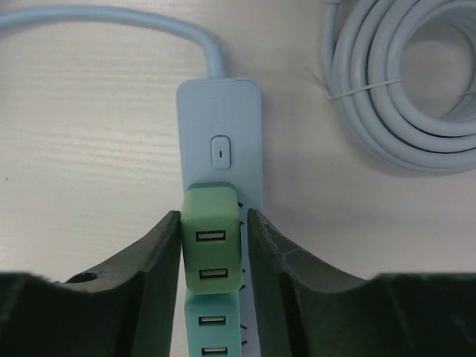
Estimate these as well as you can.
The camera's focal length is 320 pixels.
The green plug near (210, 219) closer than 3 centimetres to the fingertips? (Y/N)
Y
